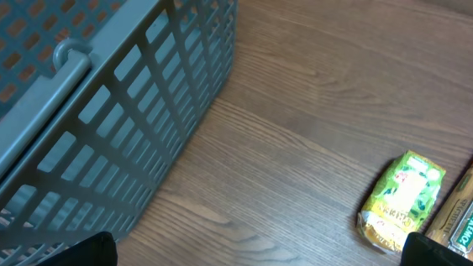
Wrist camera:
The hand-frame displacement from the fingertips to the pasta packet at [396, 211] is 7.1 in right, 5.8 in down and 8.1 in forward.
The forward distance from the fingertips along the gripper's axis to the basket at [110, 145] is 4.5 in.
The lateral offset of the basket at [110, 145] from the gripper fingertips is 4.3 in left.
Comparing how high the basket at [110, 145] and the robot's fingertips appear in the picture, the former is higher.
